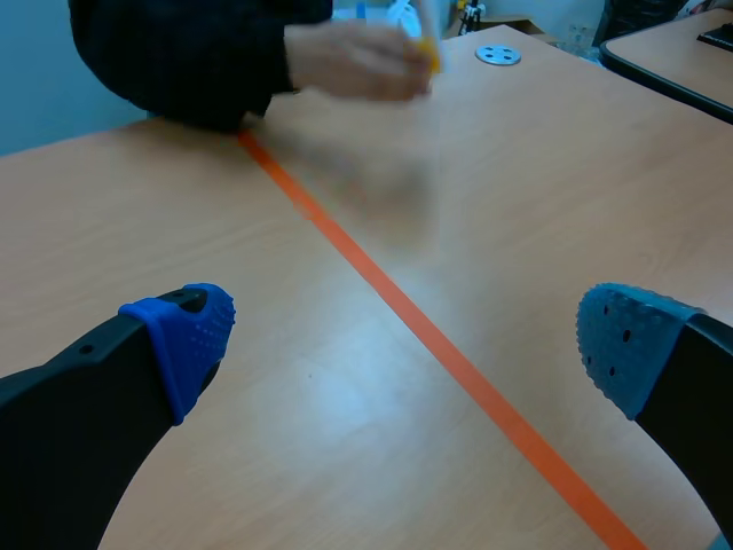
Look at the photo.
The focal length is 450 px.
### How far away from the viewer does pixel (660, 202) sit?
I'd estimate 18.8 in.

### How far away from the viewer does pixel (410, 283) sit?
I'd estimate 15.5 in.

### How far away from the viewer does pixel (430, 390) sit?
I'd estimate 13.1 in.

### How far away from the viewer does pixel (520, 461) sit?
I'd estimate 11.9 in.

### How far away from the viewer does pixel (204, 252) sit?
I'd estimate 16.1 in.

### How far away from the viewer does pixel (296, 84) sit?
I'd estimate 18.2 in.

